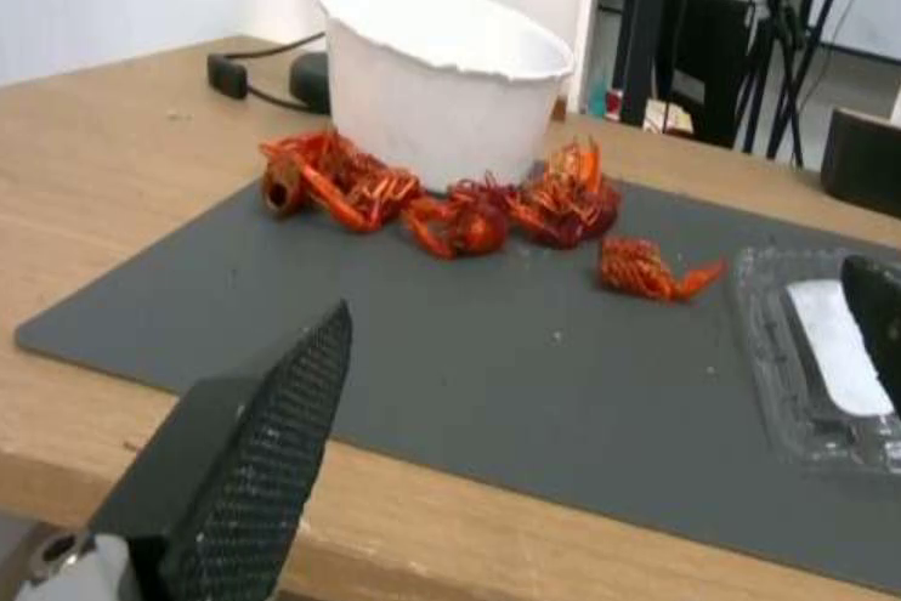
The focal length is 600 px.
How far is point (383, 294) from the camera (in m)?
0.35
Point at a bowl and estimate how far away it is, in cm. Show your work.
Pixel: (445, 78)
Edge pixels: (327, 38), (545, 131)
Apparent span = √((545 - 327)² + (131 - 38)²) = 237 px
Physical span ≈ 18.1 cm
Depth = focal length · physical span / apparent span = 600 · 18.1 / 237 = 45.8 cm
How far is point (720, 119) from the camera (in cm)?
258.4
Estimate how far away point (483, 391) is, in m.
0.30
